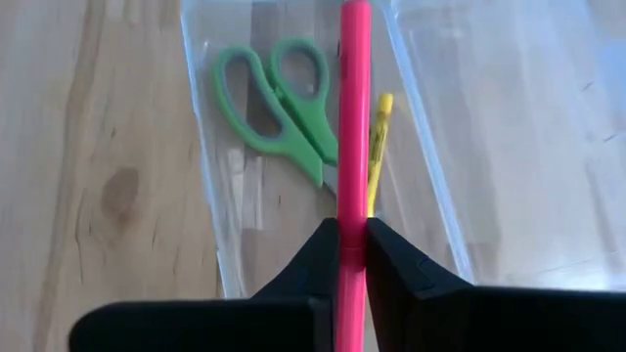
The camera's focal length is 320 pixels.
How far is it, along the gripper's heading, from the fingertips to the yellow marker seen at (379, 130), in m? 0.112 metres
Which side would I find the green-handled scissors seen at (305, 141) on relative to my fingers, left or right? left
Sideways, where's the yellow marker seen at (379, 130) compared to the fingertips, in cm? right by 2.8 centimetres
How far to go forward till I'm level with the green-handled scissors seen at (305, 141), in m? 0.091 metres
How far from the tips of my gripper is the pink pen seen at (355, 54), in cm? 5.7 centimetres
